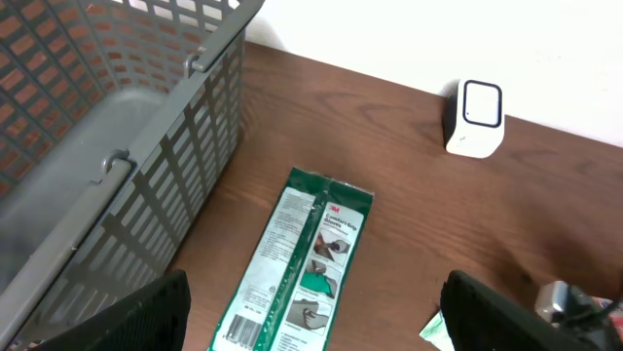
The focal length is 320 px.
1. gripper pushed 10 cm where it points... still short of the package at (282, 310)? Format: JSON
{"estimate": true}
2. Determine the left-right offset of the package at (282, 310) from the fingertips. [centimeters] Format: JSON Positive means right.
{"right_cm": -4.0}
